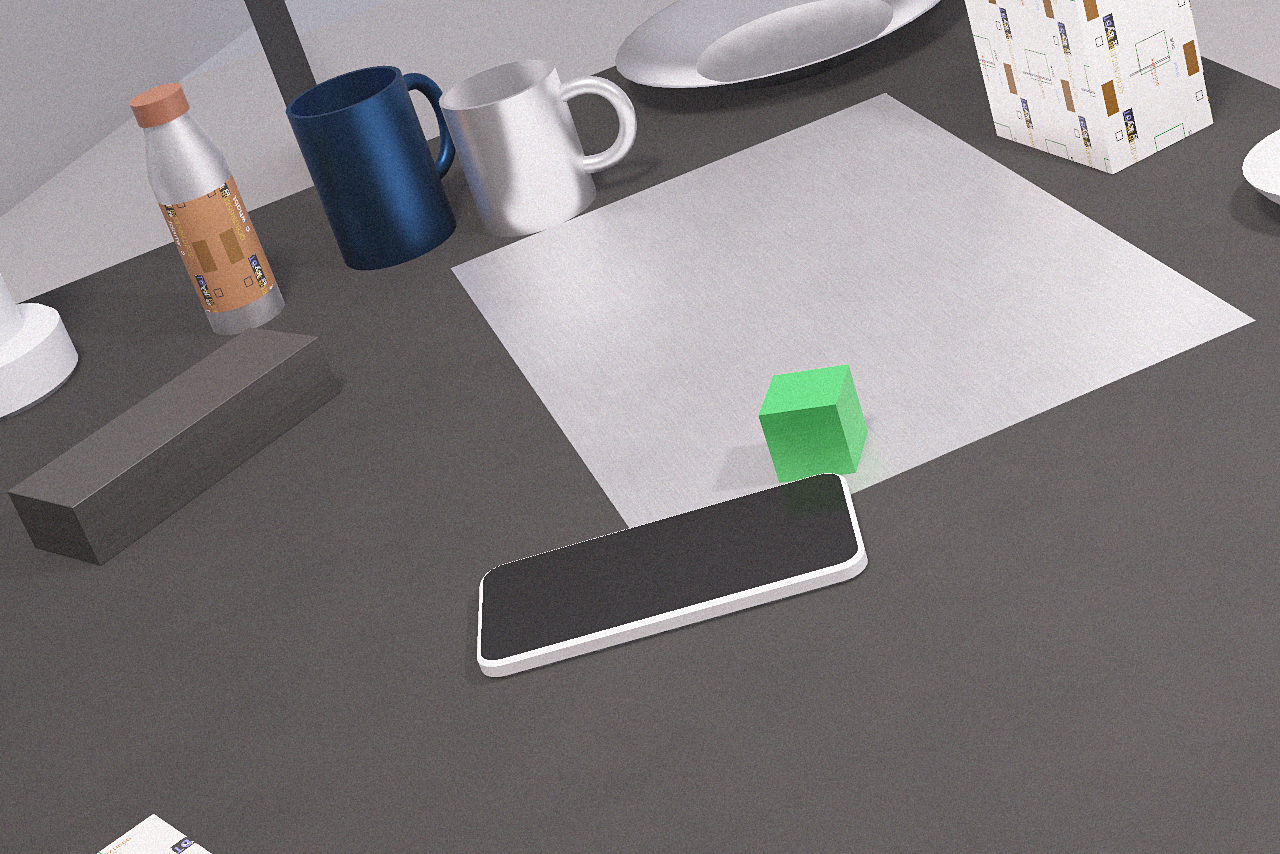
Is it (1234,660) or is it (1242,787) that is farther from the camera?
(1234,660)

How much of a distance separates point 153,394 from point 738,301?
0.302 m

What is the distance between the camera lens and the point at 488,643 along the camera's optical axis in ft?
2.872

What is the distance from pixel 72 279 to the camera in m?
4.376

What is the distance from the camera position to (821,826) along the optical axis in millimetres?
730

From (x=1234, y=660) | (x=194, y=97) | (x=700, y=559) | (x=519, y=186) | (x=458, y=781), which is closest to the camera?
(x=1234, y=660)

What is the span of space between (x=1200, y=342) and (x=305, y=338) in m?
0.456

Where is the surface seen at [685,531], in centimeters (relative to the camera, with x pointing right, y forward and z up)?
(1.9, 90.6, -4.3)

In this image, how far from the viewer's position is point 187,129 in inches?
48.21

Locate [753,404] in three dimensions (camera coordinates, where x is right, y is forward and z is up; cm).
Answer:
(5.1, 100.3, 1.0)

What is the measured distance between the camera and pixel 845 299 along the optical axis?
1070 mm

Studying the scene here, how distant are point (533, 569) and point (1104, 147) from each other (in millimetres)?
383

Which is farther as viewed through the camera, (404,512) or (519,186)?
(519,186)

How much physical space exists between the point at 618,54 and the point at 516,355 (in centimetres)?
36.9

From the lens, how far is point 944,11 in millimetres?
1388

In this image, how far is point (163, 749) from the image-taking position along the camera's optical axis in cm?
89.5

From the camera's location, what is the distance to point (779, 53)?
1.399 meters
